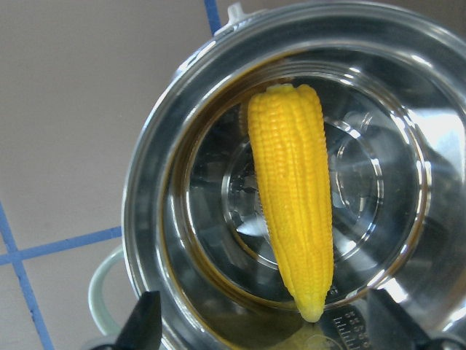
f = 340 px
Query: what depth is the corn located at (285, 119) at
Result: About 21.7 centimetres
Query: Give me the longest visible dimension of the corn located at (285, 119).
Result: About 17.1 centimetres
Query: To grasp the corn located at (285, 119), what opening width is needed?
Result: About 4.7 centimetres
